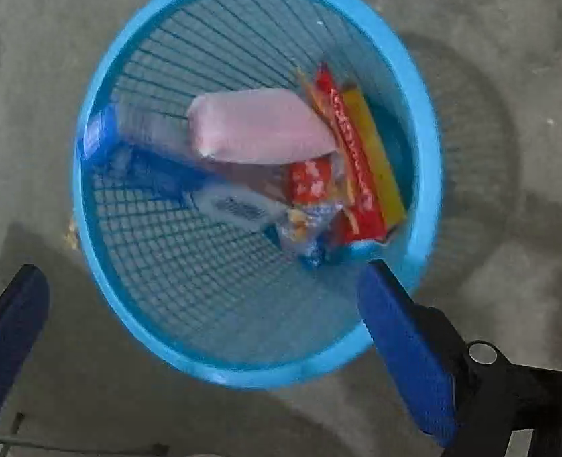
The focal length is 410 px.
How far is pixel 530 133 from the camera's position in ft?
1.092

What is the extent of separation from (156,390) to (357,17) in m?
0.568

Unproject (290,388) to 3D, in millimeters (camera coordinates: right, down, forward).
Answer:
(18, 196, 478)

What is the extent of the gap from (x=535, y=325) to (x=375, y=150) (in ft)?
0.853

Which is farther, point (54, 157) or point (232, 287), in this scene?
point (54, 157)

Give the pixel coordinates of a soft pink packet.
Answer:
[261, 126]

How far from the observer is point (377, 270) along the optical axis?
11.1 centimetres

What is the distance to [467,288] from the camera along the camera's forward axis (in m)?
0.379

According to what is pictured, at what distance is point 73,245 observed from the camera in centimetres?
61.1

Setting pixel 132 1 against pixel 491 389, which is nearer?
pixel 491 389

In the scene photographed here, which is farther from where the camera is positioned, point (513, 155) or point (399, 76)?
point (513, 155)

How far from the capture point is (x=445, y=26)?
0.351m

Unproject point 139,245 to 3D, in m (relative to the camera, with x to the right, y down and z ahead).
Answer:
(-0.108, 0.015, 0.304)

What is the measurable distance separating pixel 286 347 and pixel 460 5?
349mm

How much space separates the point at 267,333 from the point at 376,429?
0.862 feet

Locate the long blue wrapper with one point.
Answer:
[167,175]

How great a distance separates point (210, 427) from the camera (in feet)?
1.763

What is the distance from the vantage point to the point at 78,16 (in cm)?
57.1

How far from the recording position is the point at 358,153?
0.936 ft
